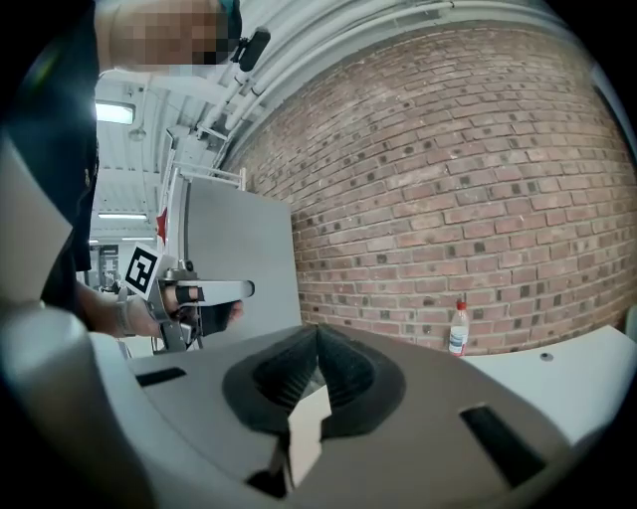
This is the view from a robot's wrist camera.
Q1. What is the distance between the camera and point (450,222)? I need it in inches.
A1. around 16.7 inches

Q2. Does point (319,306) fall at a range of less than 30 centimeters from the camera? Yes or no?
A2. no

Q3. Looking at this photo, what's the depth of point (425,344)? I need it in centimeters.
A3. around 46.9 centimeters

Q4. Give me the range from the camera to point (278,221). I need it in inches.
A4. around 28.5 inches

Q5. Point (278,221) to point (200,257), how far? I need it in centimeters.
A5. around 39.4 centimeters

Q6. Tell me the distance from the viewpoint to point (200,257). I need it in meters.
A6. around 0.428 meters

